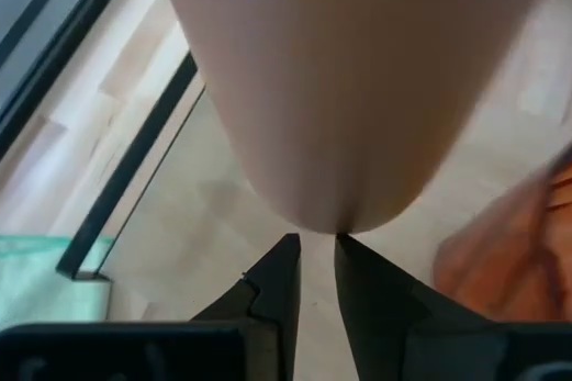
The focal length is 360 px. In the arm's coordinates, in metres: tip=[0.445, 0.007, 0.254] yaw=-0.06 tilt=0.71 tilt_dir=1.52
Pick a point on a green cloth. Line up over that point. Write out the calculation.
Green cloth: at (0, 289)
Going straight down, the gripper lands at: (318, 248)
Gap right in the picture: about -0.297 m
Gap up in the picture: about 0.008 m, ignoring height (the point only appears below the landing spot because of the viewpoint)
Picture right, in the arm's axes = (cos(yaw), sin(yaw)) = (cos(-0.06), sin(-0.06)) = (0.998, -0.060)
Picture up, in the arm's axes = (-sin(yaw), cos(yaw)) = (0.060, 0.998)
Move = gap right * picture right + gap up * picture up = -0.297 * (0.998, -0.060) + 0.008 * (0.060, 0.998) = (-0.296, 0.026) m
Goal = tip + move = (0.445, 0.007) + (-0.296, 0.026) = (0.149, 0.033) m
Distance to move = sqrt((-0.296)^2 + 0.026^2) = 0.297 m
Lined up already (within 0.02 m)? 0.297 >= 0.02, so no
